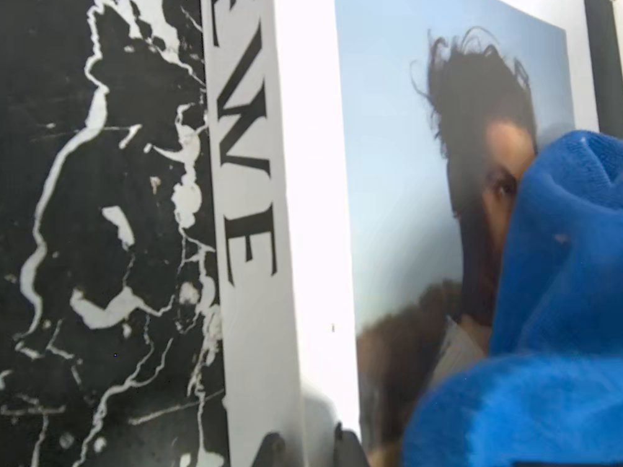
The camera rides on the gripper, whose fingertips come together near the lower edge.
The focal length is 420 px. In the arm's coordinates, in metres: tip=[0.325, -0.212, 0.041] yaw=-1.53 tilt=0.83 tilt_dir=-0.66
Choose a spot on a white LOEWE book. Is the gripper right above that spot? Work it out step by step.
White LOEWE book: pixel (395, 28)
Spot straight below the gripper: (313, 455)
Gap right in the picture ≈ 0.035 m
Gap up in the picture ≈ 0.111 m
Picture right, in the arm's axes = (cos(yaw), sin(yaw)) = (cos(-1.53), sin(-1.53)) = (0.041, -0.999)
Picture up, in the arm's axes = (-sin(yaw), cos(yaw)) = (0.999, 0.041)
Move = gap right × picture right + gap up × picture up = 0.035 × (0.041, -0.999) + 0.111 × (0.999, 0.041) = (0.112, -0.030) m
Target = tip + move = (0.325, -0.212) + (0.112, -0.030) = (0.437, -0.242) m
Distance to move = √(0.112² + (-0.030)²) = 0.116 m
Lined up (within 0.02 m)? 0.116 ≥ 0.02, so no
